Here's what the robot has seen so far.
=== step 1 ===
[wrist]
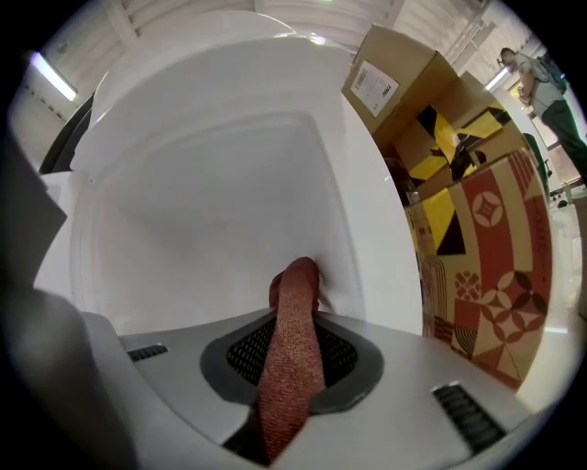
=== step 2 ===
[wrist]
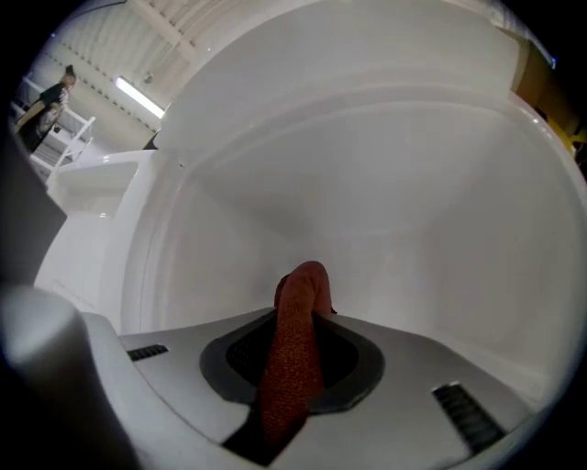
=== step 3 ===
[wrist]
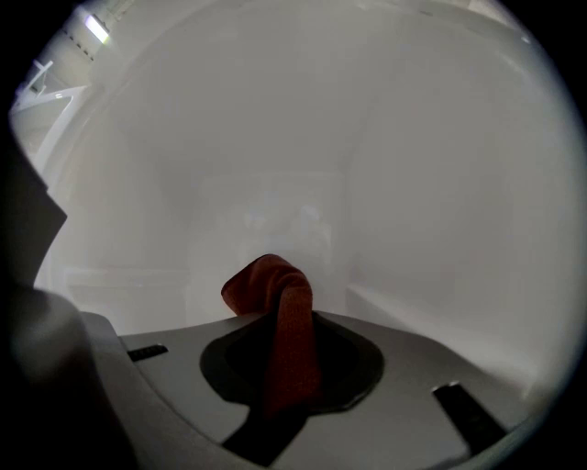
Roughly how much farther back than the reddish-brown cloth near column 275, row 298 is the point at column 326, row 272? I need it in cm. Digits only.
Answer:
3.6
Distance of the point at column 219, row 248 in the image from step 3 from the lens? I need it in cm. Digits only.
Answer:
15.8
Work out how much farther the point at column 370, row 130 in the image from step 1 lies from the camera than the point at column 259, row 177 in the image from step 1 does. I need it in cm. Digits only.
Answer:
13.5
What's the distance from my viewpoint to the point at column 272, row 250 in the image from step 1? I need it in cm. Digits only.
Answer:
22.4
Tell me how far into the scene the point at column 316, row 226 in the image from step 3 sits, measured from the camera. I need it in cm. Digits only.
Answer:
15.1
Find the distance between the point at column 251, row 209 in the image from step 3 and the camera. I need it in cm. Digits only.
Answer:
16.0
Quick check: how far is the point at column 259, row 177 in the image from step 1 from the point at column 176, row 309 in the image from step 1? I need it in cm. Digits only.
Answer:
26.4
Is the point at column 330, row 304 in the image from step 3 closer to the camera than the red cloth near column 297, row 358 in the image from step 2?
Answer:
No.
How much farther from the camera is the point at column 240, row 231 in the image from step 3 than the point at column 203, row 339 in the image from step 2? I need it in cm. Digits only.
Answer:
10.6
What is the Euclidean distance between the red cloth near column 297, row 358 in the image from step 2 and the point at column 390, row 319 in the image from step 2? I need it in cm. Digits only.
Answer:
13.9
